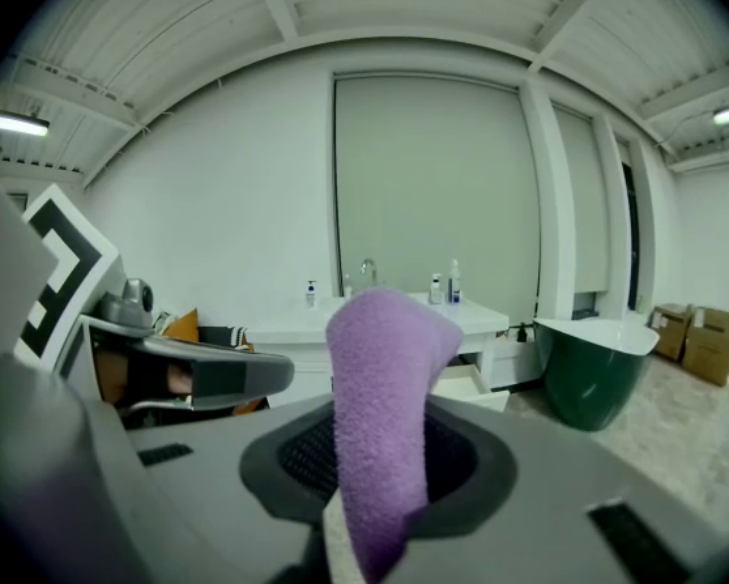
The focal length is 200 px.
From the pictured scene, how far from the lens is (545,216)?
109.7 centimetres

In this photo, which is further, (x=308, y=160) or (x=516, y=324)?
(x=516, y=324)

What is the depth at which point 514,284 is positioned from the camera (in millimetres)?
1266

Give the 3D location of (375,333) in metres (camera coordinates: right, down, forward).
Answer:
(0.005, 0.020, 0.091)

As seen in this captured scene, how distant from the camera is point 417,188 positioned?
120.2cm

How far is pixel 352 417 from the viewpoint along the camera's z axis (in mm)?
68

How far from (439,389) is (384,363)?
77.3 cm

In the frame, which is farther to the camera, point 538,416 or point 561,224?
point 561,224

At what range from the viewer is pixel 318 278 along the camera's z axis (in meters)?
1.148

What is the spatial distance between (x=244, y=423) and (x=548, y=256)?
5.940 ft

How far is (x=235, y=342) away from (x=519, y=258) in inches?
82.92

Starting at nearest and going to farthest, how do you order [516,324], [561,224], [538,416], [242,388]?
[242,388] < [538,416] < [561,224] < [516,324]

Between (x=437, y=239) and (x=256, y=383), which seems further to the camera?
(x=437, y=239)

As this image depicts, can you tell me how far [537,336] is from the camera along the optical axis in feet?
2.985

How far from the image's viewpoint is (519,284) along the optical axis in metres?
1.263

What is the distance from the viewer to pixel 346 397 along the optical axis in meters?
0.075

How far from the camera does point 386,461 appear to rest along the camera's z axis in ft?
0.196

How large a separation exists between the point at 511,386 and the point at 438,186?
154.9cm

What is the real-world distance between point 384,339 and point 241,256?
137.3 cm

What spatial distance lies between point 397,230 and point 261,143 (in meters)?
1.089

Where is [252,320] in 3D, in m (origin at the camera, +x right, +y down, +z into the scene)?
(-0.741, 0.188, 1.226)

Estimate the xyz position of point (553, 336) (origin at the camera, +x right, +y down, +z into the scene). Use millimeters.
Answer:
(1022, 247, 788)

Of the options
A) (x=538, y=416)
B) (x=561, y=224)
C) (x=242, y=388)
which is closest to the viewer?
(x=242, y=388)
